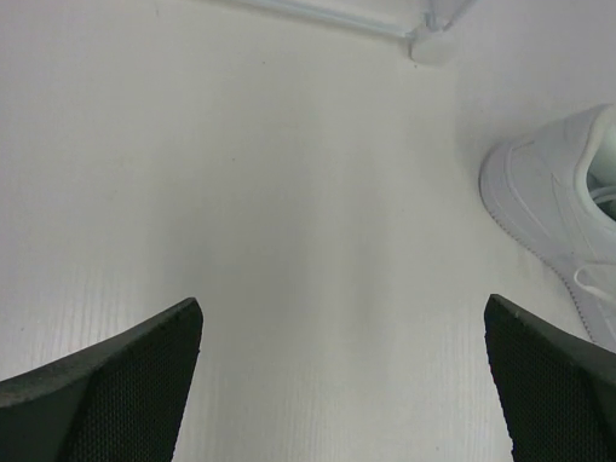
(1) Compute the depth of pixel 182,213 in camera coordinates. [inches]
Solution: I'd say 12.6 inches.
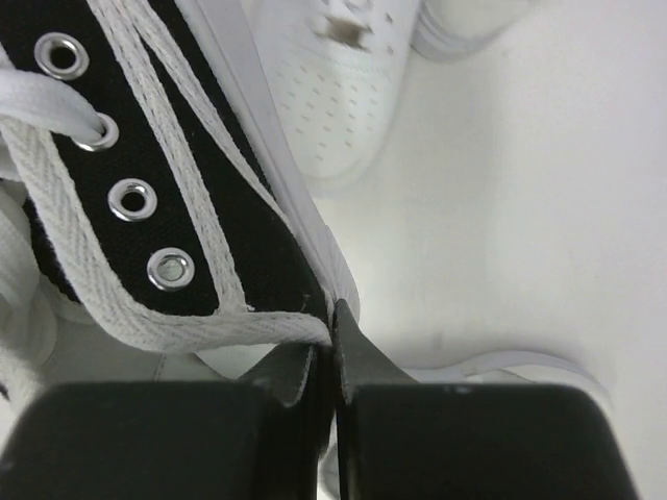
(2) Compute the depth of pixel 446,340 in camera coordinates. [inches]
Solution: I'd say 12.5 inches.
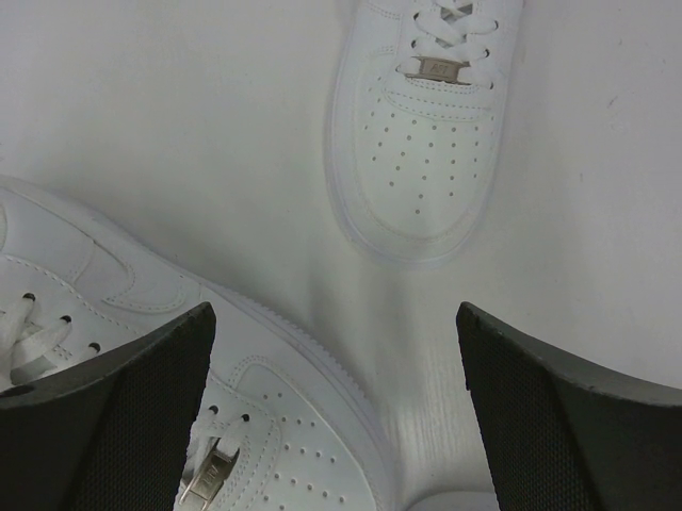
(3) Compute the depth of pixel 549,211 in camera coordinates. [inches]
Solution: I'd say 9.9 inches.
